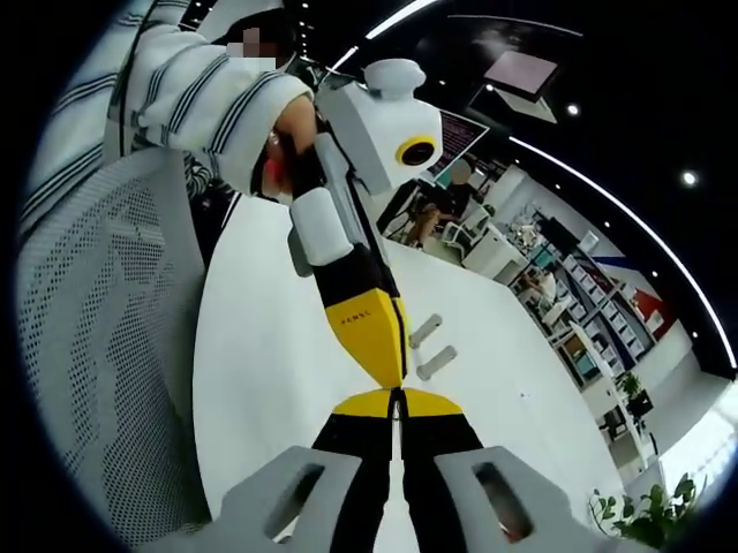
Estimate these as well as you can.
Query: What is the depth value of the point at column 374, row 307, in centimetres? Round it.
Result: 10 cm
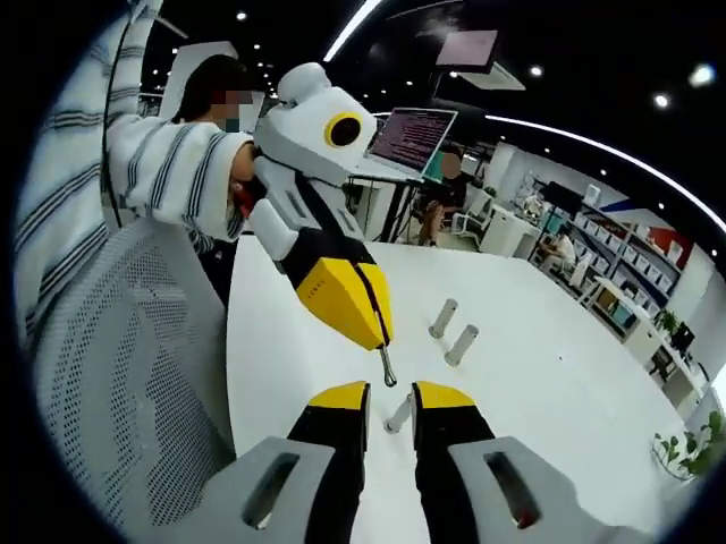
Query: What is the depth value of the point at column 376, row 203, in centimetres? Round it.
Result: 213 cm
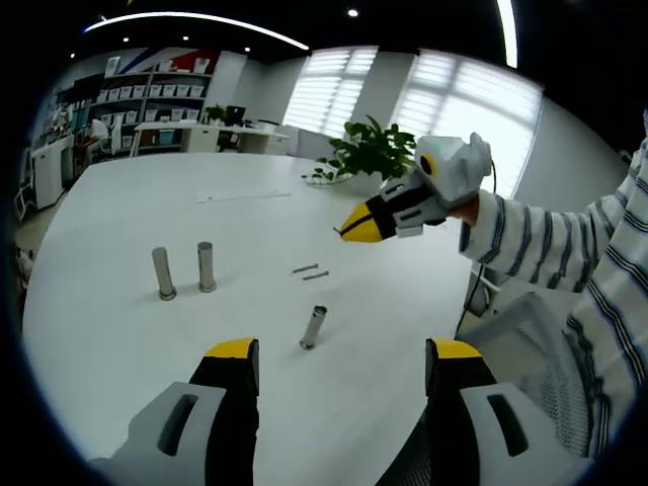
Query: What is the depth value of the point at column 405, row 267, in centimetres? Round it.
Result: 48 cm
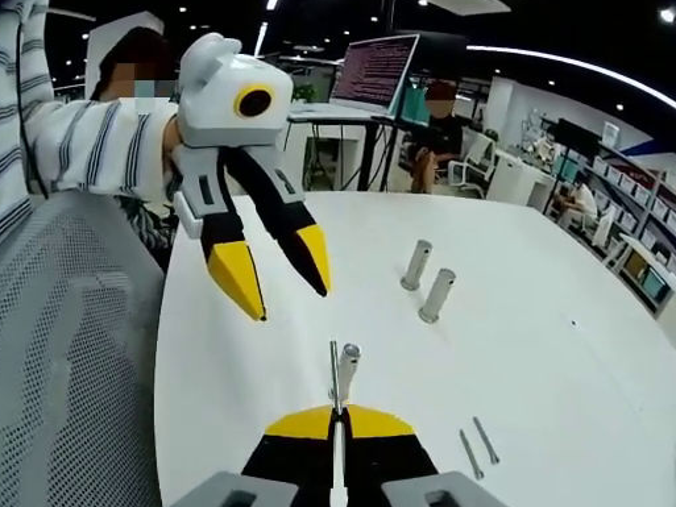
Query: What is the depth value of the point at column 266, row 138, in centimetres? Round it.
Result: 20 cm
